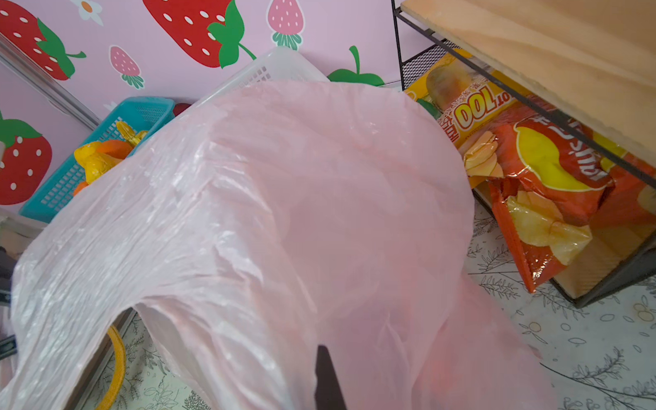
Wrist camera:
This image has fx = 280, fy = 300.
The z-distance from the camera to point <116, 104> is 71 centimetres.
Between point <154, 198> and point <81, 74>, the object deeper in the scene is point <81, 74>.
The actual distance between point <610, 350> and point <154, 198> is close to 36 centimetres.
Seen from the camera, point <610, 350> lies at a depth of 24 centimetres.
Judging by eye, point <58, 280> is 14 centimetres from the camera.
